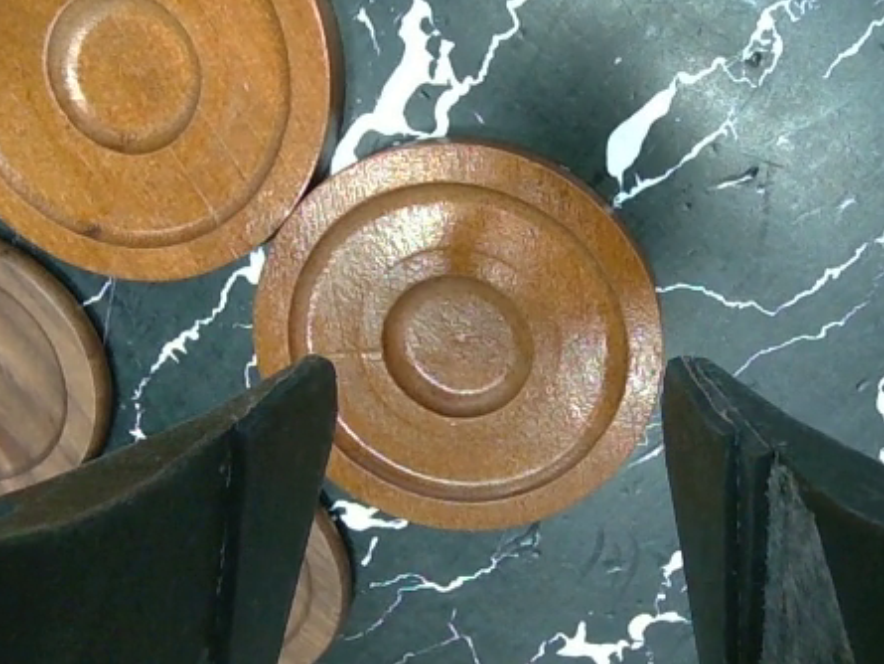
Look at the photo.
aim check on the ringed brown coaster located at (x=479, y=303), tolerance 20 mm No
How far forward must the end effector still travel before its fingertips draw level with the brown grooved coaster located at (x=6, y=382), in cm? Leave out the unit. 4.2
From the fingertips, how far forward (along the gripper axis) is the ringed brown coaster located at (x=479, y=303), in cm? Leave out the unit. 4.5
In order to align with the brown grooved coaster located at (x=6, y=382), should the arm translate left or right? left
